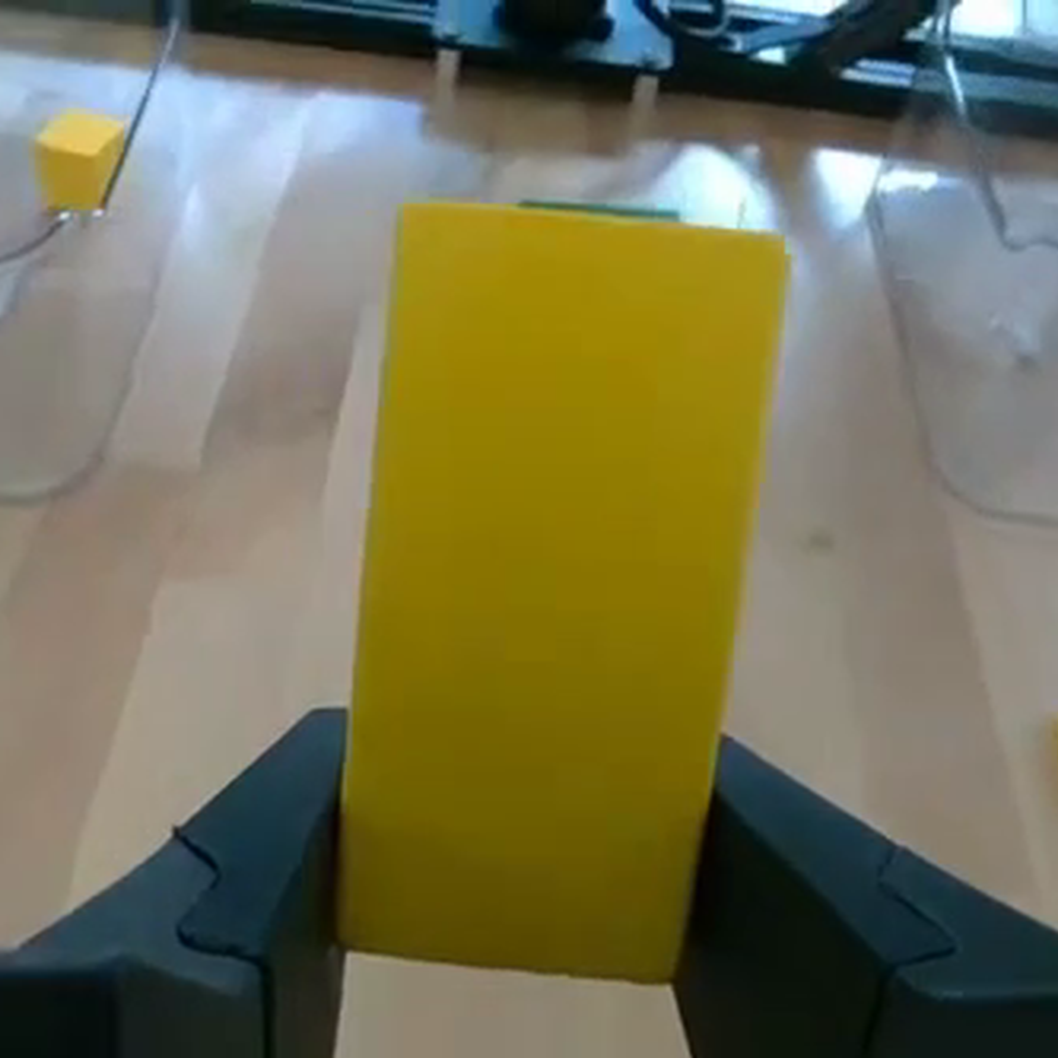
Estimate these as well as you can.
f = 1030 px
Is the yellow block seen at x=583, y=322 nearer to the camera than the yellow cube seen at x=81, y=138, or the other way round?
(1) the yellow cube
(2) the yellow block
2
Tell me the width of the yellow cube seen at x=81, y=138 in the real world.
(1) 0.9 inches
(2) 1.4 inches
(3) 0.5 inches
2
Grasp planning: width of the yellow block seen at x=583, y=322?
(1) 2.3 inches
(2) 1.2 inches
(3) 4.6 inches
2
